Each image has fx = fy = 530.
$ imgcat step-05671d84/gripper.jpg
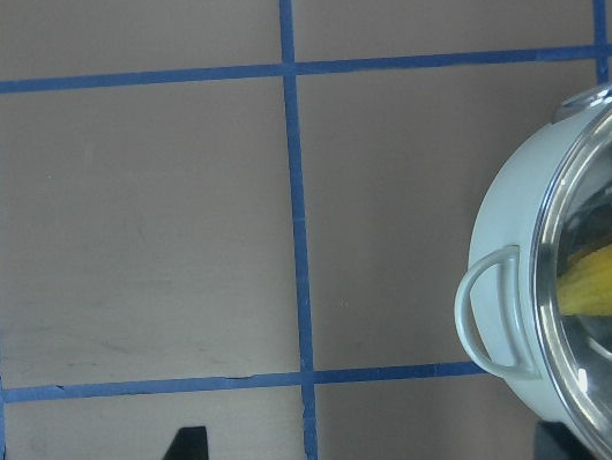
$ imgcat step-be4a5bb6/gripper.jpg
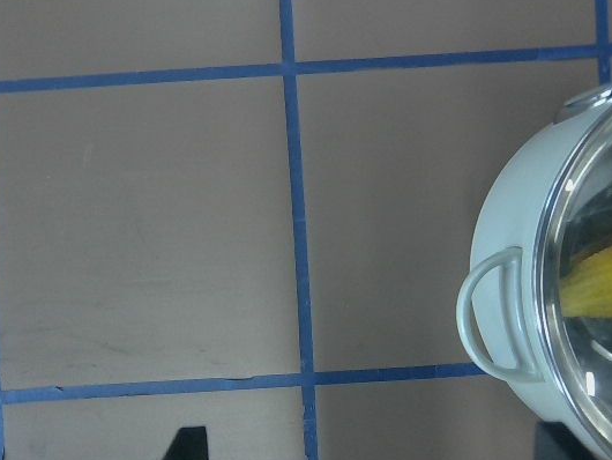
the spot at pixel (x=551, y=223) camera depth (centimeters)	27
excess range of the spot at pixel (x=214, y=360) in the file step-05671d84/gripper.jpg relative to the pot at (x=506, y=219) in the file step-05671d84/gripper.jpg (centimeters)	10
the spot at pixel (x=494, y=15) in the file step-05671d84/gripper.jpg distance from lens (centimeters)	41
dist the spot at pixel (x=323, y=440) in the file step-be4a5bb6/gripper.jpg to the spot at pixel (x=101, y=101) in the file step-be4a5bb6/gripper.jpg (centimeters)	31
